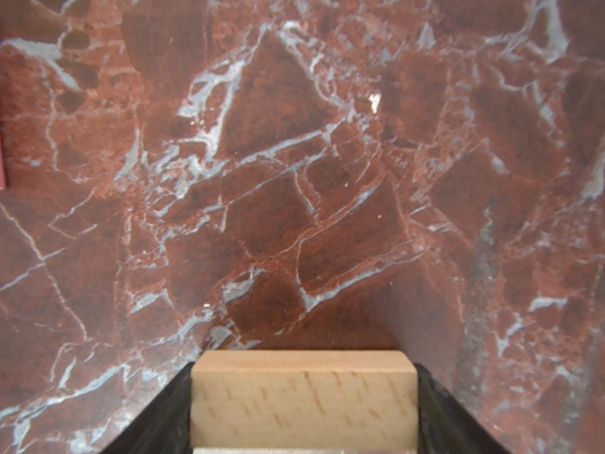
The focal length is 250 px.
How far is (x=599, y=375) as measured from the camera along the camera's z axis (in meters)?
0.10

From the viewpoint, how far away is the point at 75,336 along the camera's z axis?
98 mm

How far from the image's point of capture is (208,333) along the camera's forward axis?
9.9cm

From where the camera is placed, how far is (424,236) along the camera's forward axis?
0.325 ft

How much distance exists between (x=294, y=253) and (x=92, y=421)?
10.0 centimetres

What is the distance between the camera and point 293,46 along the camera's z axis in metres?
0.10

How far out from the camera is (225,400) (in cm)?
8.3

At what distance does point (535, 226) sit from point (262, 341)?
0.11m

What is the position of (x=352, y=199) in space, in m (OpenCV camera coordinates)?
(0.019, -0.010, 0.098)

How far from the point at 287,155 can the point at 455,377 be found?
10.4 cm

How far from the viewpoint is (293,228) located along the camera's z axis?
98mm

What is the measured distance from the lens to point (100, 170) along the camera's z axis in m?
0.10

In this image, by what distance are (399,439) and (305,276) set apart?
5.8 centimetres

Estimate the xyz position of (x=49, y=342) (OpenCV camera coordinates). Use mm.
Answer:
(-98, 42, 98)

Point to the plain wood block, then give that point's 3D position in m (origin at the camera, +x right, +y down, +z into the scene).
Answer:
(303, 396), at (0.000, 0.052, 0.083)
